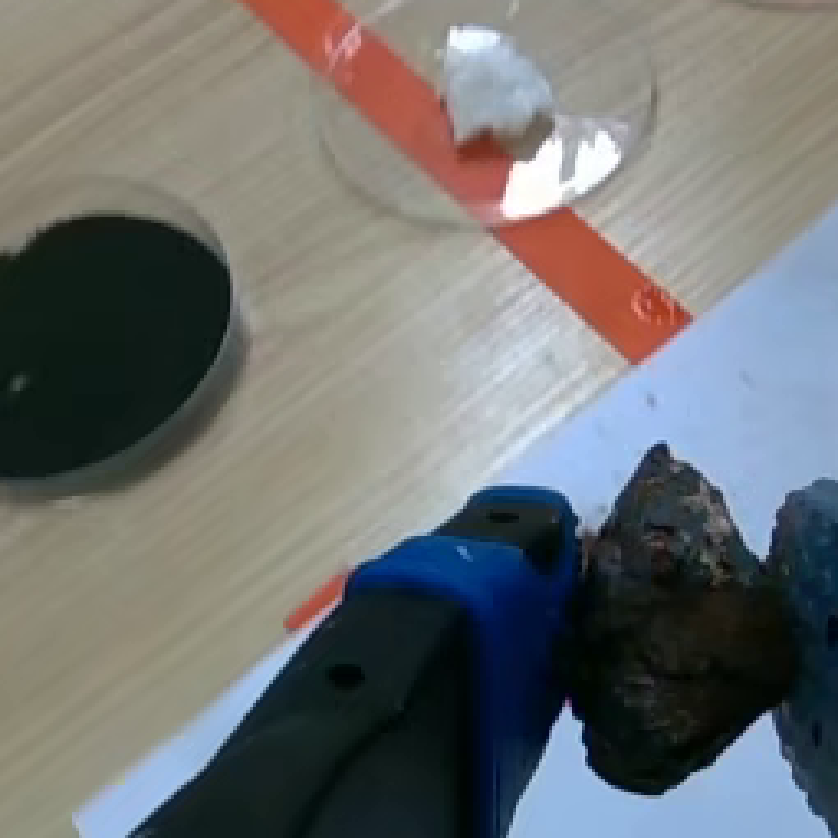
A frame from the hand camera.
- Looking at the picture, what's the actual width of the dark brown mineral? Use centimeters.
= 2.5
